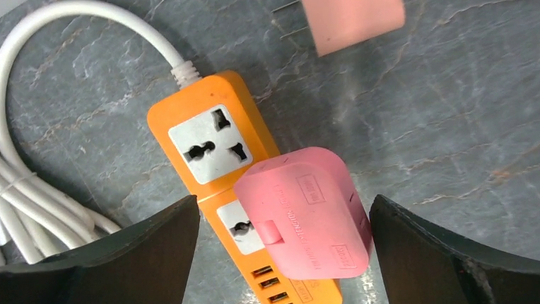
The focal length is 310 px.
If a finger tracing straight across the picture must touch the orange power strip before the pink plug, does it start from the right or left?
[A] left
[B] right
A

Turn the picture a quarter turn counterclockwise: would the pink plug be above or below the orange power strip?
[A] above
[B] below
A

